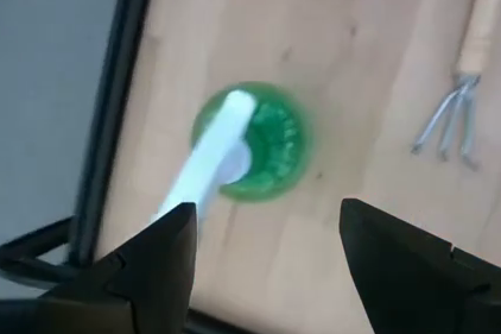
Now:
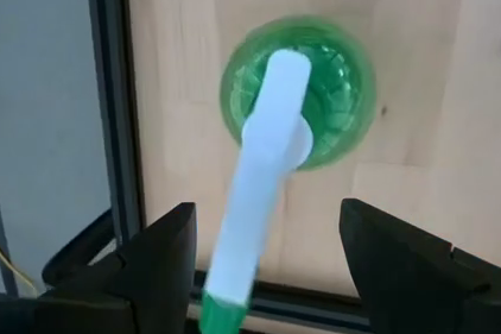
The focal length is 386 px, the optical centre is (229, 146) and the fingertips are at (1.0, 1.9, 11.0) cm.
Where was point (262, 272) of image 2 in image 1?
[193, 300]
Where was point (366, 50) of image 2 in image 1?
[312, 121]
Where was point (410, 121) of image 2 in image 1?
[338, 188]
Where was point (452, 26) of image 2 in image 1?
[379, 120]
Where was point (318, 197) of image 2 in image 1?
[254, 236]
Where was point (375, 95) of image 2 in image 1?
[311, 157]
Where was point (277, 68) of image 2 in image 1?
[232, 103]
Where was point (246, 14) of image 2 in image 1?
[228, 74]
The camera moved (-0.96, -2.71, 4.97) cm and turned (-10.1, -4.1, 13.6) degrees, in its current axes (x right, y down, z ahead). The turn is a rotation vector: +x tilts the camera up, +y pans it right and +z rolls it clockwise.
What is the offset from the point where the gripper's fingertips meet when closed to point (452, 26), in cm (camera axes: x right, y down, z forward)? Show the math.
Match in image 1: (379, 120)
Lens distortion: small
Corrected for the turn = (379, 120) rotated by (10.1, 4.1, -13.6) degrees = (398, 8)
Parallax in x = 398 − 452 = -54 px
Pixels from centre = 398 − 229 = 169 px
Depth = (focal length × move right − pixels from centre × move ahead) ÷ parallax = (386 × (-0.96) − 169 × 4.97) ÷ (-54) = (-370.56 − 839.93) ÷ (-54) = -1210.49 ÷ (-54) = 22.4 cm
Right of the camera ≈ 13.1 cm
Down from the camera ≈ -7.0 cm
Offset = (right, down, depth) − fingertips = (13.1, -7.0, 22.4) − (1.0, 1.9, 11.0) = (12.1, -8.9, 11.4) cm
Would closing now pinch that exact spot? no
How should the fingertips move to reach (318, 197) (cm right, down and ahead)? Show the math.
Match in image 1: (254, 236)
Lens distortion: small
Corrected for the turn = (254, 236) rotated by (10.1, 4.1, -13.6) degrees = (293, 156)
Parallax in y = 156 − 197 = -41 px
Pixels from centre = 156 − 146 = 10 px
Depth = (focal length × move down − pixels from centre × move ahead) ÷ parallax = (386 × (-2.71) − 10 × 4.97) ÷ (-41) = (-1046.06 − 49.7) ÷ (-41) = -1095.76 ÷ (-41) = 26.7 cm
Right of the camera = (x − centre x) × depth ÷ focal length = (318 − 229) × 26.7 ÷ 386 = 6.2 cm
Down from the camera = (y − centre y) × depth ÷ focal length = (197 − 146) × 26.7 ÷ 386 = 3.5 cm
Offset = (right, down, depth) − fingertips = (6.2, 3.5, 26.7) − (1.0, 1.9, 11.0) = (5.2, 1.6, 15.7) cm
Would closing now pinch that exact spot? no
